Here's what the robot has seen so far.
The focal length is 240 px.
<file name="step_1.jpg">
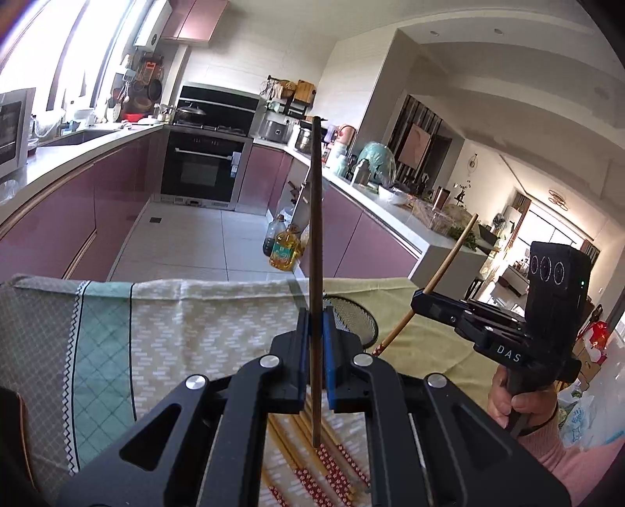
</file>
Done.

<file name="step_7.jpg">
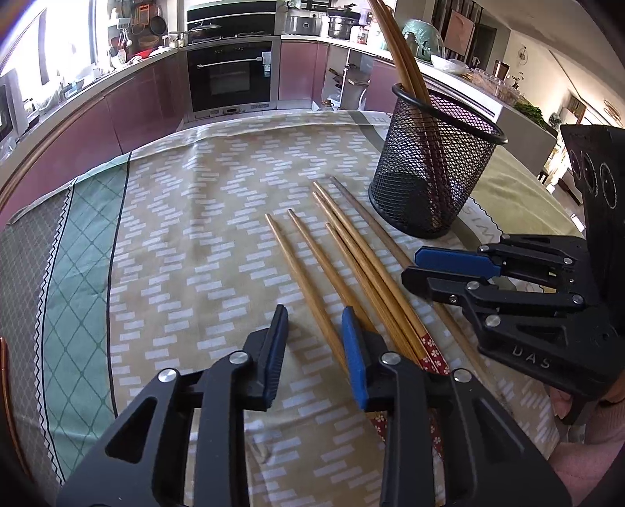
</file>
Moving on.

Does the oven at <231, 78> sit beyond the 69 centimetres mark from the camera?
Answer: Yes.
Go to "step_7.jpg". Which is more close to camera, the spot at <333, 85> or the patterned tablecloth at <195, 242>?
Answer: patterned tablecloth at <195, 242>
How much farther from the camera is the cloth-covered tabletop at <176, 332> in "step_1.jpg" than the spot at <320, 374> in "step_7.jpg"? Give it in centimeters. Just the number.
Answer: 15.8
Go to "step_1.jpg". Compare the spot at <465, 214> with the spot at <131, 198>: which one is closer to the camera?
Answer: spot at <131, 198>
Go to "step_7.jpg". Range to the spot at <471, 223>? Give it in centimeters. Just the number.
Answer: 19.6
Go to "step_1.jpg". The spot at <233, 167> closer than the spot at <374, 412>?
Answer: No.
